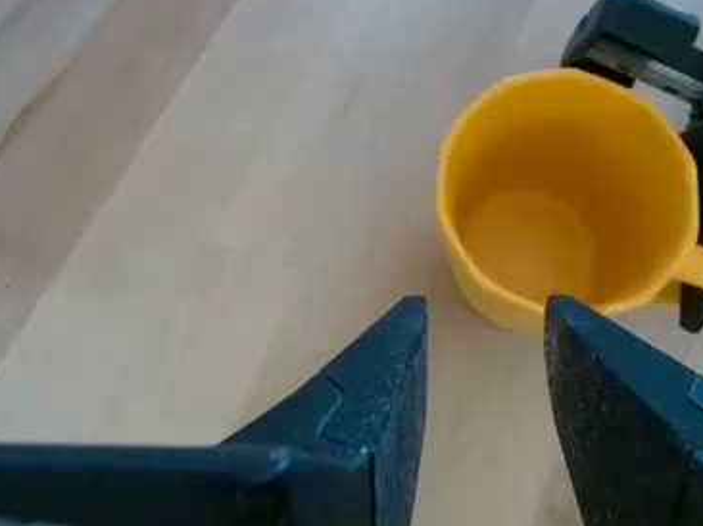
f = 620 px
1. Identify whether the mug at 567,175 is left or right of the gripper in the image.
right
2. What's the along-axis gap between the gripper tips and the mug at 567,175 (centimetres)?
16.7 centimetres
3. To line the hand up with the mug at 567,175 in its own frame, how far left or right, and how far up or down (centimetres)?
right: 5.1 centimetres, then down: 2.4 centimetres
